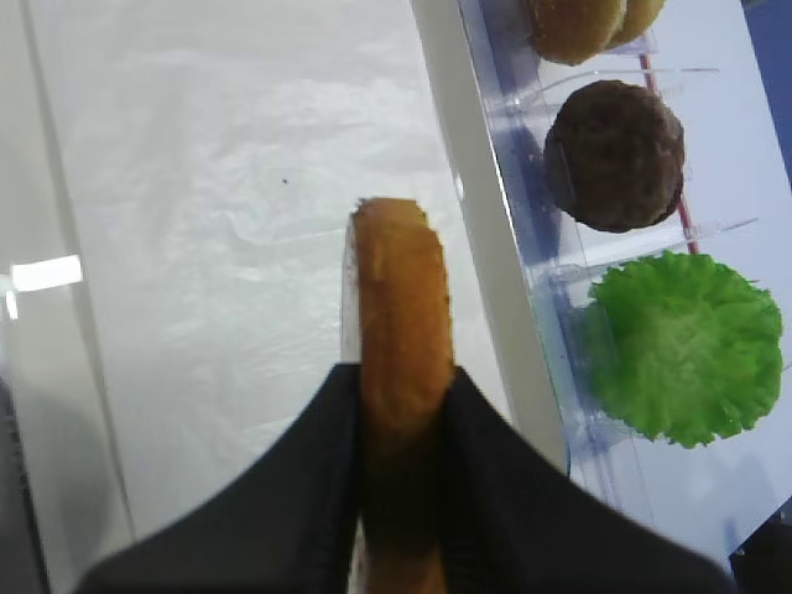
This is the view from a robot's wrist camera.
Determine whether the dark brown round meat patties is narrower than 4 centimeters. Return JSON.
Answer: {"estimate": false}
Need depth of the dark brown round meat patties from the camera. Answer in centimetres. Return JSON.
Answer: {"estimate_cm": 34}
